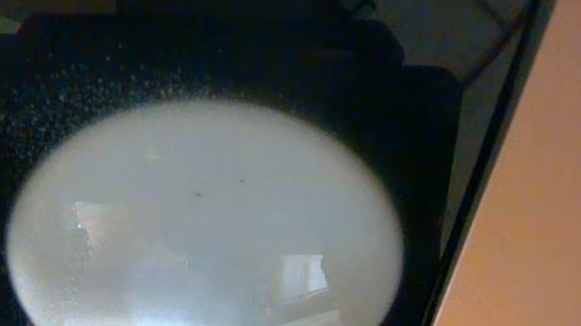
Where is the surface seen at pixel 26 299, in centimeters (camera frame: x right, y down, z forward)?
(-4.1, 2.1, 7.3)

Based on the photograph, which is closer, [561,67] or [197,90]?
[197,90]

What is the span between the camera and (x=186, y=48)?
61mm

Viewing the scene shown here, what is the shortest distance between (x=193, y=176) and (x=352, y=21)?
0.089ft

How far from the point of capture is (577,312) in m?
0.859

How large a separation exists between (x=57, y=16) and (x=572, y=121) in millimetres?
866

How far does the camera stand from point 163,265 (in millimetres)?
73

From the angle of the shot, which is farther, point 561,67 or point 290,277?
point 561,67

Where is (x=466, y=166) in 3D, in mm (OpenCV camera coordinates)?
(23, 1, 72)

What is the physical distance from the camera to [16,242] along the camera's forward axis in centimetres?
6.8

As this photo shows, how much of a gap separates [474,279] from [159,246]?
883mm

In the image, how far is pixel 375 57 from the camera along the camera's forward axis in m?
0.064

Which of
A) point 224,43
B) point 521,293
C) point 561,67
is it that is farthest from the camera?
point 521,293

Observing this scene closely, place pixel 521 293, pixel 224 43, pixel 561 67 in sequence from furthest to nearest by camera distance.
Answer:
pixel 521 293 > pixel 561 67 > pixel 224 43

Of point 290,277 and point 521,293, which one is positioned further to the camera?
point 521,293

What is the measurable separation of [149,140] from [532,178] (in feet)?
2.807

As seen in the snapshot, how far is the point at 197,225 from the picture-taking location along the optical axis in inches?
2.79

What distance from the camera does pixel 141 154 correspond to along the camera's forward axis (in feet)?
0.214

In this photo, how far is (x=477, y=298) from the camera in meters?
0.882

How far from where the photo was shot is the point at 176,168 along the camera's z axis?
6.7 cm

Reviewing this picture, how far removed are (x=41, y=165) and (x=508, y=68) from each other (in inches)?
2.33

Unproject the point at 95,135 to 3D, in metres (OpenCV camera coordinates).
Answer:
(-0.025, -0.004, 0.064)

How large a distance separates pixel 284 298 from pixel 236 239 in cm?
1.3
